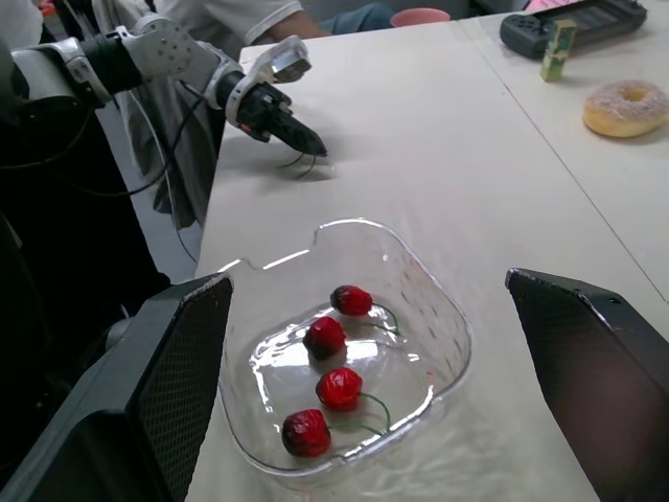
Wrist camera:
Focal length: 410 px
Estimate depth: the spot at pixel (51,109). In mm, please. roughly 378 mm
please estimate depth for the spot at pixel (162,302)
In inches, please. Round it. roughly 3 in
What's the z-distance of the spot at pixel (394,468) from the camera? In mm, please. roughly 254 mm
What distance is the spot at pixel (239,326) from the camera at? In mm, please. roughly 341 mm
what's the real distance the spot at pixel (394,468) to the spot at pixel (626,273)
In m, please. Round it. roughly 0.25 m
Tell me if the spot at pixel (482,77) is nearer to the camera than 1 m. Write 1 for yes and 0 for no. 1
